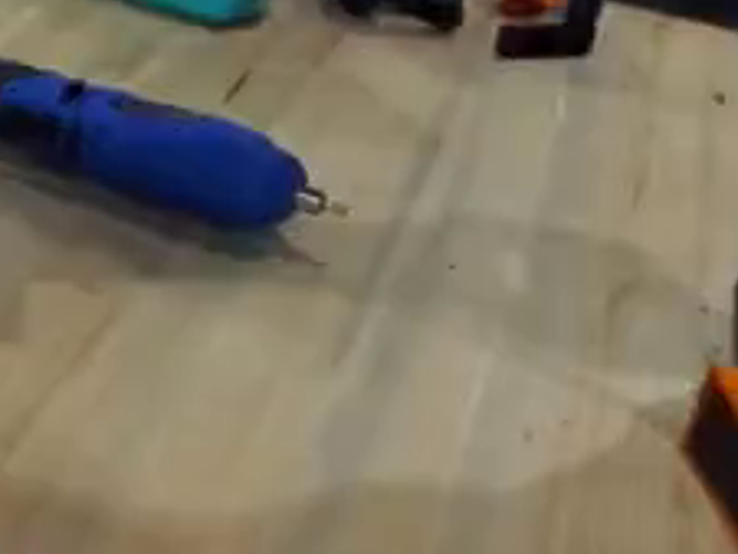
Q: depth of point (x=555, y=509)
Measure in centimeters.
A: 44.6
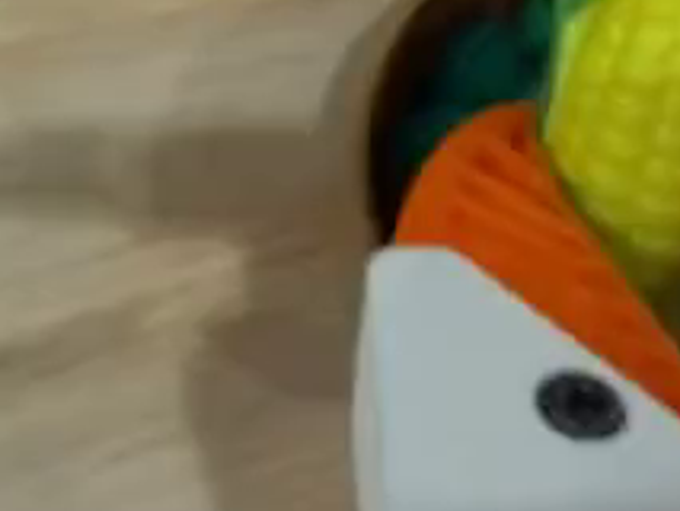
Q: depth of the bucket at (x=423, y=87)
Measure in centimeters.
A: 34.1
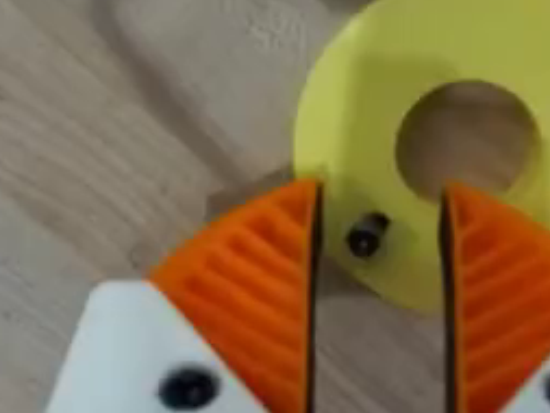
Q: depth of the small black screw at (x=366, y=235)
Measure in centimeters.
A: 20.5
